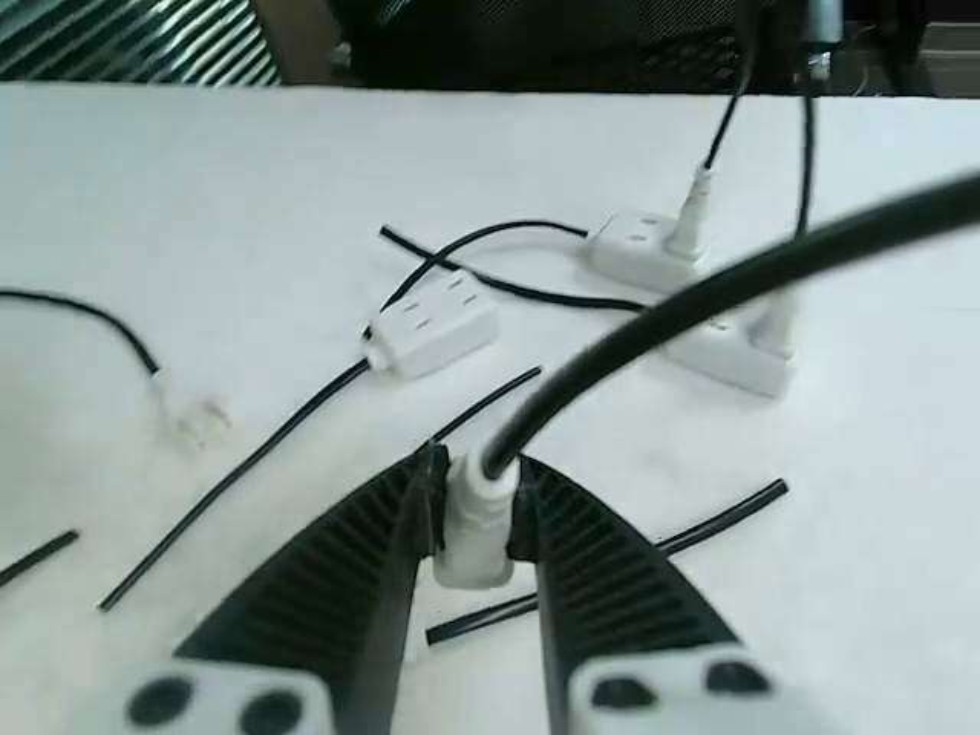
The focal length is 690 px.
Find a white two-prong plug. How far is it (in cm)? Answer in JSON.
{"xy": [473, 535], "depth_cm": 12.4}
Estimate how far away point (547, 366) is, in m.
0.289
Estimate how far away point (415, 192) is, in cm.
38.9
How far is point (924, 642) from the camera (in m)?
0.203
